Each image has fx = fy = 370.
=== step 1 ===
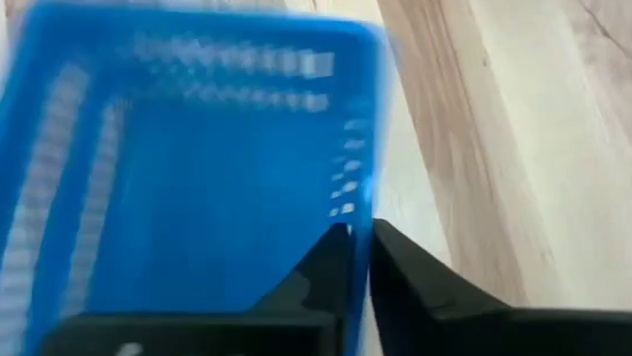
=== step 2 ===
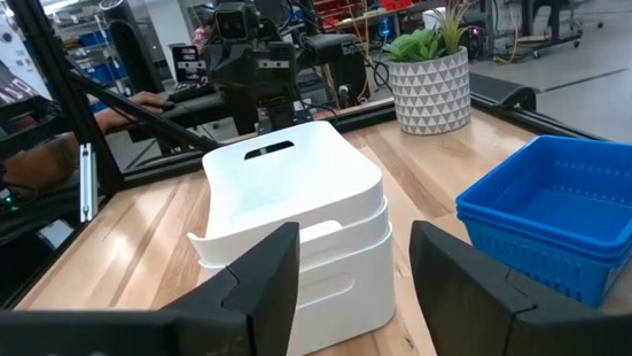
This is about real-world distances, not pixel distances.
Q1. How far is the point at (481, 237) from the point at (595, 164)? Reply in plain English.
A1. About 15.1 cm apart.

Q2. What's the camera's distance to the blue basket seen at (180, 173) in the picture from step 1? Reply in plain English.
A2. Approximately 15.4 cm.

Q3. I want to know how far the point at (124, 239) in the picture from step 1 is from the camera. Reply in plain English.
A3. 15.0 cm, roughly.

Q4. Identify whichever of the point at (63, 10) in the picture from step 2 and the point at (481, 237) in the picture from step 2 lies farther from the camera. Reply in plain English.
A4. The more distant is the point at (63, 10) in the picture from step 2.

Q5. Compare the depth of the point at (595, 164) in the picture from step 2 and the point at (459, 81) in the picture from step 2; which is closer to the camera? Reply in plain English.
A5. Closer: the point at (595, 164) in the picture from step 2

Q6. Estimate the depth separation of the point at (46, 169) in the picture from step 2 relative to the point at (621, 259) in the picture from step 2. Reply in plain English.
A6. My estimate is 43.2 cm.

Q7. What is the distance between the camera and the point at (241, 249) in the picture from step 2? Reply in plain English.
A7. Looks like 23.4 cm.

